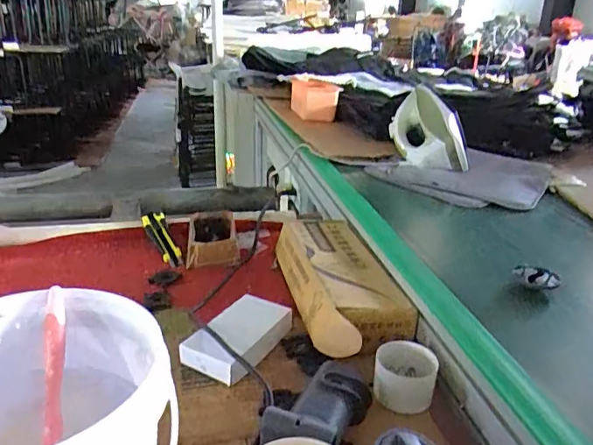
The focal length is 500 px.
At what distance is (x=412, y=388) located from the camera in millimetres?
526

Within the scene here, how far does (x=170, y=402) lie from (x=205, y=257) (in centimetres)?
47.9

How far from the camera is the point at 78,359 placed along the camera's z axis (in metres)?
0.43

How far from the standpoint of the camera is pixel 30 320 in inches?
15.95

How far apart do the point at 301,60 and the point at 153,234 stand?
4.859 ft

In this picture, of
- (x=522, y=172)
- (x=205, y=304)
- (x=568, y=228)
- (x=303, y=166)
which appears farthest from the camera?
(x=303, y=166)

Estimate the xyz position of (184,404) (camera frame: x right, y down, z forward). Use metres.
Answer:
(-0.119, 0.194, 0.540)

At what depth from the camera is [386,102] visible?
54.30 inches

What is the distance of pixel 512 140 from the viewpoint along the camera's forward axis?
4.021 feet

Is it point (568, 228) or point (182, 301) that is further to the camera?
point (568, 228)

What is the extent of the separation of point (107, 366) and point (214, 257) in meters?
0.40

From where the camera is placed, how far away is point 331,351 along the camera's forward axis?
1.917 ft

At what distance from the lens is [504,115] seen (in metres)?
1.21

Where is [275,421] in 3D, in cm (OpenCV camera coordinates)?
(-1.8, 17.2, 43.7)

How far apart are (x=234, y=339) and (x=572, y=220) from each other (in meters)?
0.66

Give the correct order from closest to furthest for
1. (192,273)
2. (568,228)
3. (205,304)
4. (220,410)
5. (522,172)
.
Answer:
(220,410) < (205,304) < (192,273) < (568,228) < (522,172)

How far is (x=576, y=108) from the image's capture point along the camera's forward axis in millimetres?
1212

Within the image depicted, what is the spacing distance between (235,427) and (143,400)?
22.3 cm

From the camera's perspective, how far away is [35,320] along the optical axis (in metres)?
0.41

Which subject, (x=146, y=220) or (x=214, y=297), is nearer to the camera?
(x=214, y=297)

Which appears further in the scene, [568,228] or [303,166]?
[303,166]

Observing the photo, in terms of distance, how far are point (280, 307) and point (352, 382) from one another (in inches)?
6.53

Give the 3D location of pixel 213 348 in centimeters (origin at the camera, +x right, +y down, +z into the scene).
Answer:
(-9.4, 14.3, 57.4)
